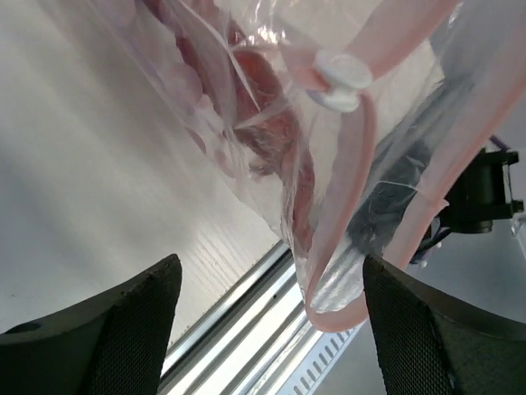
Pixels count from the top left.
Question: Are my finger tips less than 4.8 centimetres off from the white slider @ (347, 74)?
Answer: no

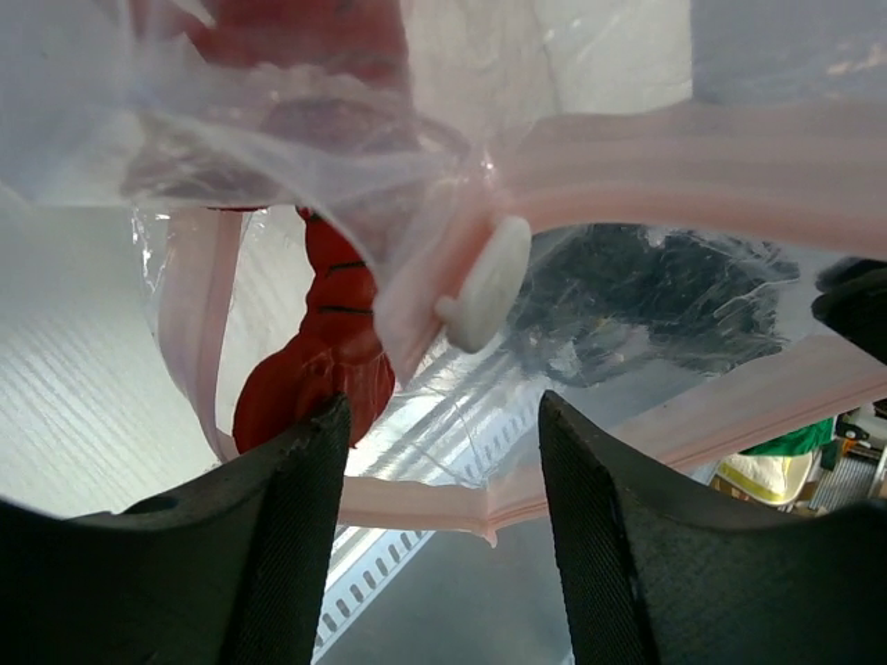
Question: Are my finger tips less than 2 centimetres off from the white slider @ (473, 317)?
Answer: no

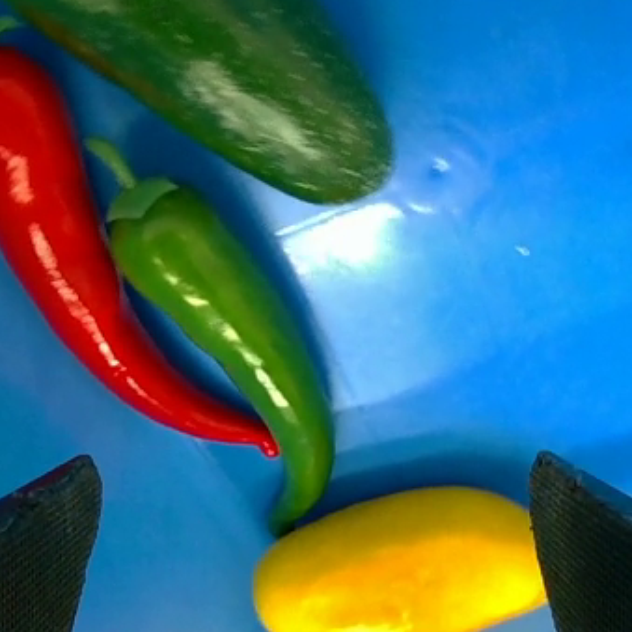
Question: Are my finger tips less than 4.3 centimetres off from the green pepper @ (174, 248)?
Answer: no

